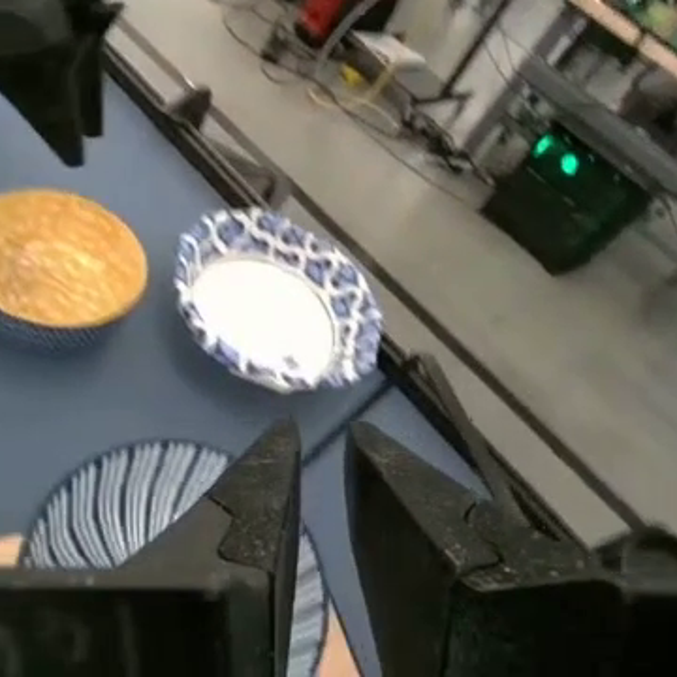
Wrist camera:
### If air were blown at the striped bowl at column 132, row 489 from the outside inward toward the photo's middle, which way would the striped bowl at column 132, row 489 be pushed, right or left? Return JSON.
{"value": "right"}

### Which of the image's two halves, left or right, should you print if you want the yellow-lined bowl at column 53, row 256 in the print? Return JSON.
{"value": "left"}

